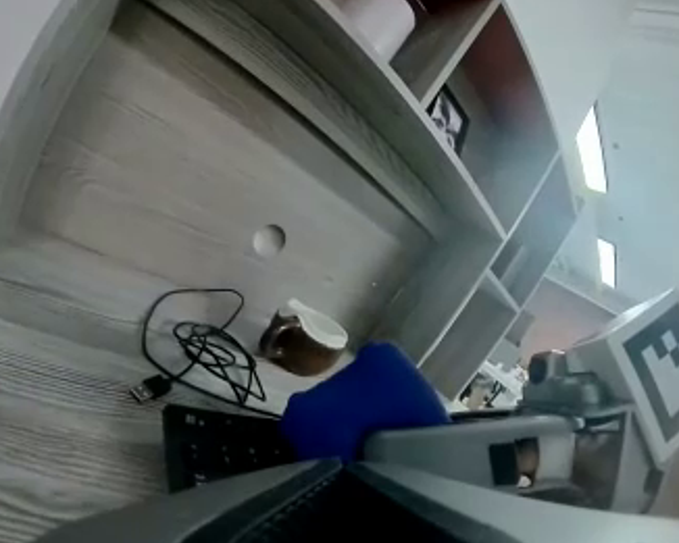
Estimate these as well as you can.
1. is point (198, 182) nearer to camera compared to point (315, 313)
Yes.
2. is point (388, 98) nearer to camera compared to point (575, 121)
Yes.
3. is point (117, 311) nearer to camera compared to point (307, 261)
Yes.
